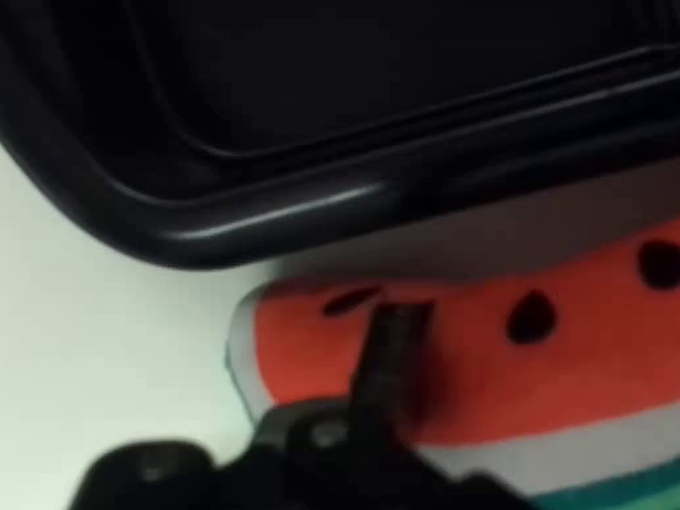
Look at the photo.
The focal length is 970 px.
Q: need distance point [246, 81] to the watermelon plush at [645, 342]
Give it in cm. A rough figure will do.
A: 10cm
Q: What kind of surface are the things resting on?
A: They are on a plain, pale, whitish surface.
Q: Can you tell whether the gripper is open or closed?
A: It's hard to tell, because the gripper is dark and blurry and only partly in view.
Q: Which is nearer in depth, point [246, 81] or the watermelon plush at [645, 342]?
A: the watermelon plush at [645, 342]
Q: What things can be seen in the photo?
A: A black tray, a watermelon-patterned soft item, and part of a dark gripper.
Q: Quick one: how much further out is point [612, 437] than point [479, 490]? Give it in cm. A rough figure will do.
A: 3cm
